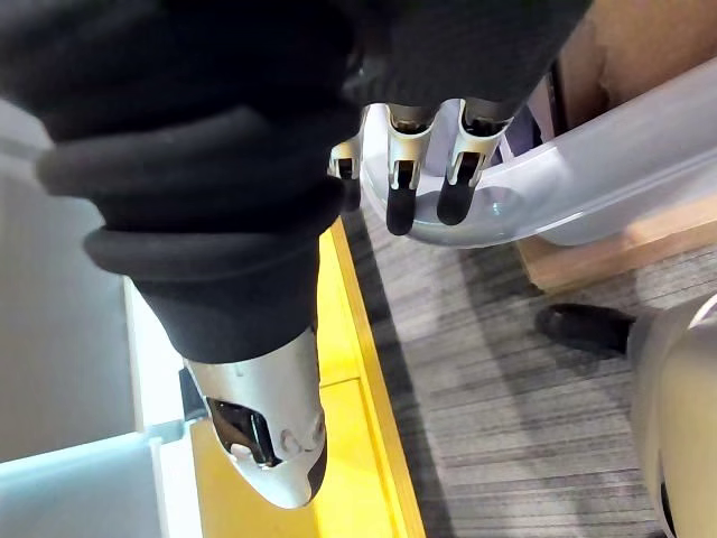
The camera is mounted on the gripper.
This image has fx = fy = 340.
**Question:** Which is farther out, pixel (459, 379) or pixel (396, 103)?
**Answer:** In terms of distance to the camera, between pixel (459, 379) and pixel (396, 103) the larger belongs to pixel (459, 379).

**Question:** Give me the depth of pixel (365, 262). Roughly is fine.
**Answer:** The distance from the camera to pixel (365, 262) is 765 mm.

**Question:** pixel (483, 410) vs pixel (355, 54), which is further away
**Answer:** Of the two, pixel (483, 410) and pixel (355, 54), the farther is pixel (483, 410).

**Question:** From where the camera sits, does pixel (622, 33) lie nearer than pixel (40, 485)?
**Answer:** Yes.

